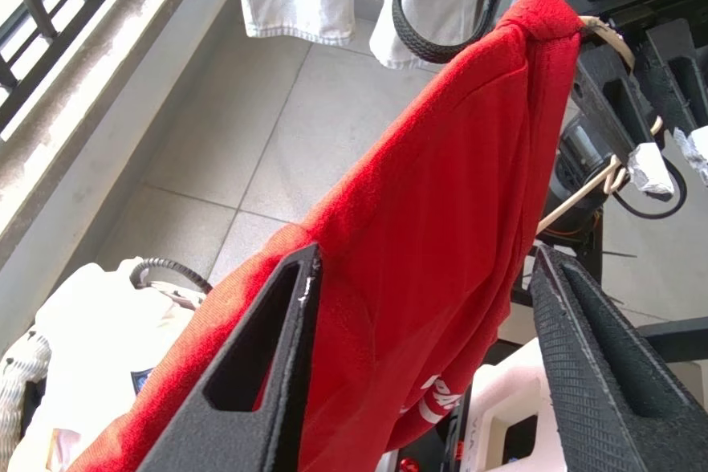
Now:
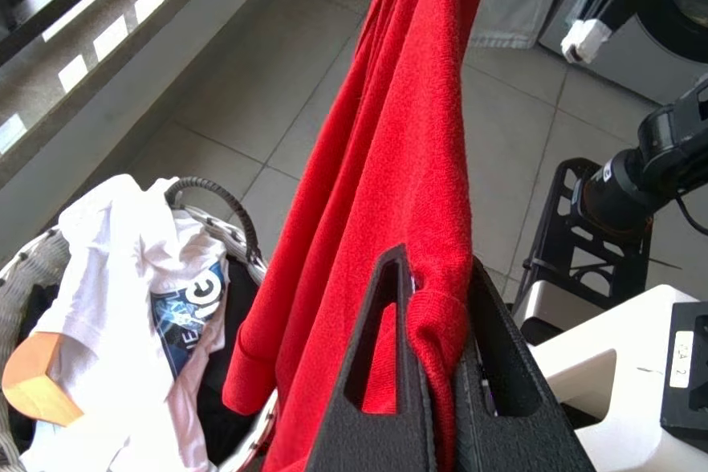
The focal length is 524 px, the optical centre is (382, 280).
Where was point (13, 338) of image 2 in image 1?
[14, 436]
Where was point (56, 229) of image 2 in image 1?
[35, 330]
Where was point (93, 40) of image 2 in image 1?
[48, 132]
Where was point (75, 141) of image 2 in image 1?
[49, 230]
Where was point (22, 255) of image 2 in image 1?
[8, 360]
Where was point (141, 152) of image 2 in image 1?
[117, 223]
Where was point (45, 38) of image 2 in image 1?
[4, 140]
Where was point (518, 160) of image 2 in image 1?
hidden
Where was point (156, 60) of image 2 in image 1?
[114, 134]
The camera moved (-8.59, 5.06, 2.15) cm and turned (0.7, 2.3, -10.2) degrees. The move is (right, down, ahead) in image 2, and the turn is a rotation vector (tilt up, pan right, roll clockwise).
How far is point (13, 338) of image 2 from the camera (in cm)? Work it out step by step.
Match in image 1: (14, 436)
Lens distortion: small
Without the rotation = (14, 436) rotated by (-0.7, -2.3, 10.2) degrees = (-43, 376)
Shift in x = -43 - 13 = -56 px
Pixels from centre = -43 - 382 = -425 px
Depth = (focal length * move right - pixels from centre * move ahead) / shift = (524 * (-8.59) - (-425) * 2.15) / (-56) = (-4501.16 - (-913.75)) / (-56) = -3587.41 / (-56) = 64.1 cm
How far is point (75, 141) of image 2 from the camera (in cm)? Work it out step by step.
Match in image 1: (49, 230)
Lens distortion: small
Without the rotation = (49, 230) rotated by (-0.7, -2.3, 10.2) degrees = (33, 174)
Shift in x = 33 - 75 = -42 px
Pixels from centre = 33 - 382 = -349 px
Depth = (focal length * move right - pixels from centre * move ahead) / shift = (524 * (-8.59) - (-349) * 2.15) / (-42) = (-4501.16 - (-750.35)) / (-42) = -3750.81 / (-42) = 89.3 cm
